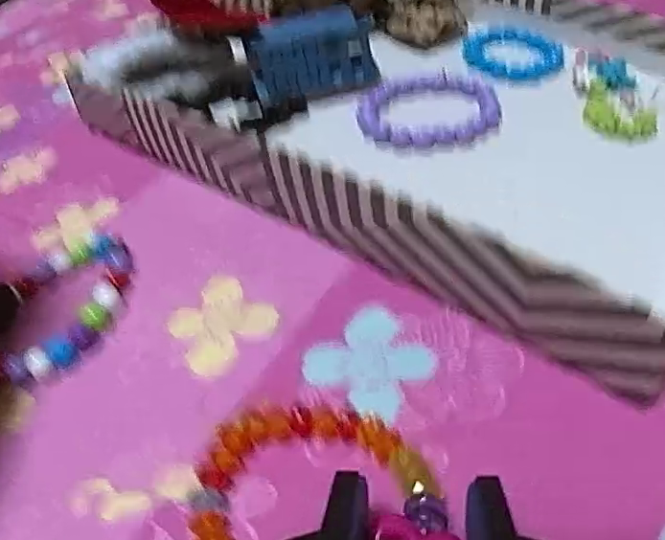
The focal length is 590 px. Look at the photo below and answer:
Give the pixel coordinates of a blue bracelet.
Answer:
(510, 52)

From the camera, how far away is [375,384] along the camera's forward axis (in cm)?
16.7

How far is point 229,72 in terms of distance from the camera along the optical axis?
302mm

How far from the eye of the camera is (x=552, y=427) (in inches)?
5.81

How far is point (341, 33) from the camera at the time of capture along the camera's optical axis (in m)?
0.275

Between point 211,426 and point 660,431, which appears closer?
point 660,431

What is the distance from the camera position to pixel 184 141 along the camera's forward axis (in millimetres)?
242

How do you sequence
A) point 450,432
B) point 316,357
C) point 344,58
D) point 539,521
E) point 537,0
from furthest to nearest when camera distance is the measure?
point 537,0 > point 344,58 > point 316,357 > point 450,432 > point 539,521

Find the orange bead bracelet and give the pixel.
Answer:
(282, 430)

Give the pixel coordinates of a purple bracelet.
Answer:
(426, 112)

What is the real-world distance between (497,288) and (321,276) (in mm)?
65

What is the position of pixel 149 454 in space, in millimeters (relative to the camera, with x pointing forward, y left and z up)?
(159, 55, -52)

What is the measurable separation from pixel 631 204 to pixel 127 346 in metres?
0.195

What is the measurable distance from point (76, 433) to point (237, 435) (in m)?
0.056

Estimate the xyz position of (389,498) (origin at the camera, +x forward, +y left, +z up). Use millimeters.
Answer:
(140, -14, -58)

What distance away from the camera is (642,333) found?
5.20 inches

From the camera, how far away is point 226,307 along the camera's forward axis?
198 mm

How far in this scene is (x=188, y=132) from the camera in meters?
0.235

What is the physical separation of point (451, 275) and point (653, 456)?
0.079 metres

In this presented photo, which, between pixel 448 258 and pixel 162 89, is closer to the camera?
pixel 448 258
